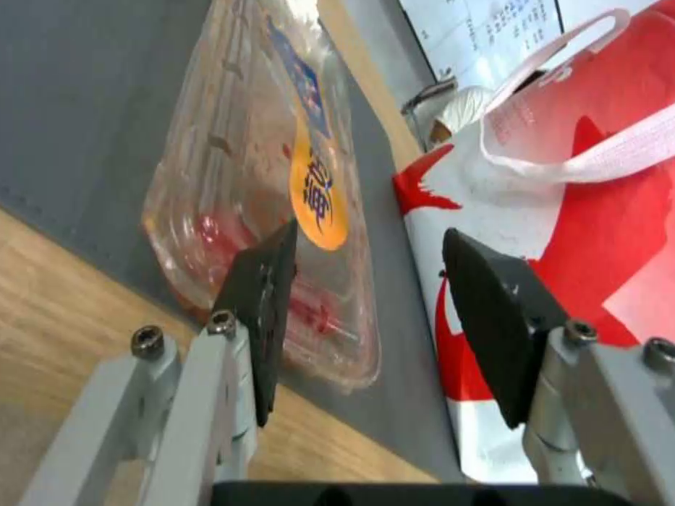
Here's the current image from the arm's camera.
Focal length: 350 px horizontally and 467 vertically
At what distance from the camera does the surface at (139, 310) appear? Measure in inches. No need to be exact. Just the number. 4
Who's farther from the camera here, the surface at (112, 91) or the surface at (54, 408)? surface at (112, 91)
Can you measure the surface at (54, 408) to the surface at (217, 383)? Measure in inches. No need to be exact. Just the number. 2
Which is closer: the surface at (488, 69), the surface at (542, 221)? surface at (542, 221)
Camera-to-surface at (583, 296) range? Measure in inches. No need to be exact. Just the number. 10
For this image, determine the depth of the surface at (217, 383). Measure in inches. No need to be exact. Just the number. 3
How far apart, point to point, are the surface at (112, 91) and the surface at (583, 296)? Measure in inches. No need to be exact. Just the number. 12
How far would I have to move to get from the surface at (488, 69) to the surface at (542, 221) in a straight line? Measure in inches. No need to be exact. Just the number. 128
